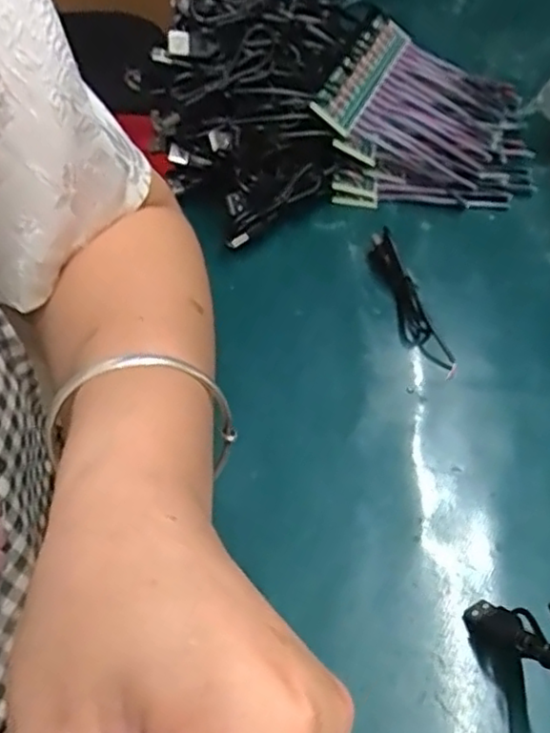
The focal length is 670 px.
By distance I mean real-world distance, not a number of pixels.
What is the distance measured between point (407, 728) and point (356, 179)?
1.231 feet

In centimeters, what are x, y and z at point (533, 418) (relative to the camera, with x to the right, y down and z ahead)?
(15.0, 3.0, 37.6)

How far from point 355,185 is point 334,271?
0.271 ft

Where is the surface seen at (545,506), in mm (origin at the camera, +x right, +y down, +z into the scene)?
(142, 73, 335)

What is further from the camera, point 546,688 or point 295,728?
point 546,688

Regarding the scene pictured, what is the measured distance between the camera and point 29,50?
0.846ft

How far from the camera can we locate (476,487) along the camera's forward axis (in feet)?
1.135

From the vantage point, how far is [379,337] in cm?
41.8

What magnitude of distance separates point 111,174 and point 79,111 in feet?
0.110

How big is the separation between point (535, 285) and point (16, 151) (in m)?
0.334

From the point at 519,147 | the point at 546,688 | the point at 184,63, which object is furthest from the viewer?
the point at 519,147

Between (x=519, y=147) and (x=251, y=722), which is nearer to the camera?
(x=251, y=722)

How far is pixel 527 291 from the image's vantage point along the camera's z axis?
0.452 m

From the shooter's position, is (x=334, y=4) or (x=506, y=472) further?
(x=334, y=4)

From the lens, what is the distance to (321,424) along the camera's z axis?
1.250ft

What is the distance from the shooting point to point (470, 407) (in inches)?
15.11

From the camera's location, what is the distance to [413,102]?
541mm

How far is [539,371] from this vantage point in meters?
0.403

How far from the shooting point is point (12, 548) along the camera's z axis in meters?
0.242

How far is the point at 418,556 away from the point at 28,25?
0.270 metres

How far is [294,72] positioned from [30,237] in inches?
10.92

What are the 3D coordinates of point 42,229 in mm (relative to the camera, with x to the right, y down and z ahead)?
(-92, -53, 282)

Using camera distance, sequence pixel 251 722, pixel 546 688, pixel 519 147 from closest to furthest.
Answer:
pixel 251 722 < pixel 546 688 < pixel 519 147
